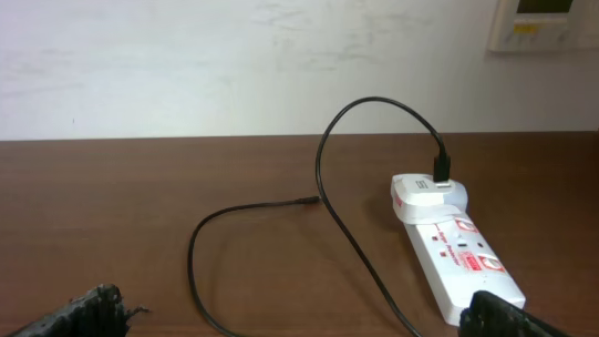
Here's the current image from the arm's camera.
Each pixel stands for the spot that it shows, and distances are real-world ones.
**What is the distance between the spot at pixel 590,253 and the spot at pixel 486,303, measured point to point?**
37.7 cm

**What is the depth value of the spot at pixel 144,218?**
41.5 cm

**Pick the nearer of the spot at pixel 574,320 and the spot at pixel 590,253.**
The spot at pixel 574,320

